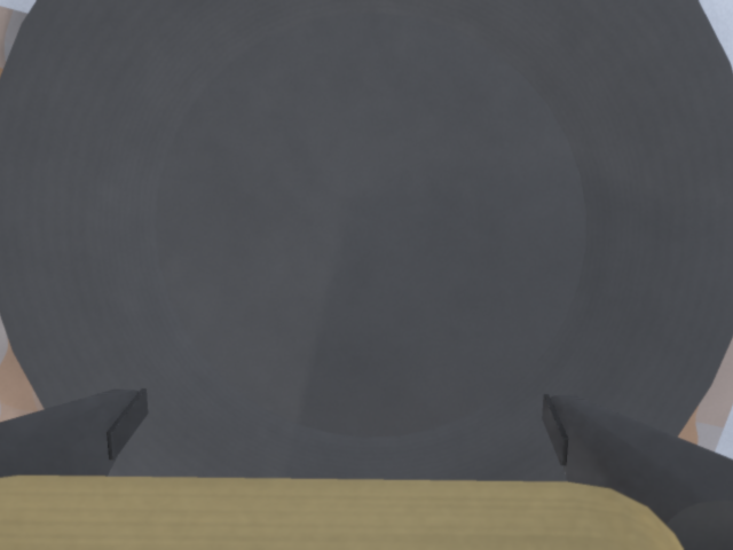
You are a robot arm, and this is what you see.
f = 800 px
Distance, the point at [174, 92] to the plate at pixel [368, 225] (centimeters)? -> 7.9 centimeters
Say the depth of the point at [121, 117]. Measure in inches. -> 10.7 inches
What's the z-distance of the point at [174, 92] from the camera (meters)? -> 0.272 meters
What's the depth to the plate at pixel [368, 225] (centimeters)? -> 28.2 centimeters
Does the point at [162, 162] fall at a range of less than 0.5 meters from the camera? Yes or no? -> Yes
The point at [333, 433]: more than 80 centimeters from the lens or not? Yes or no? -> No
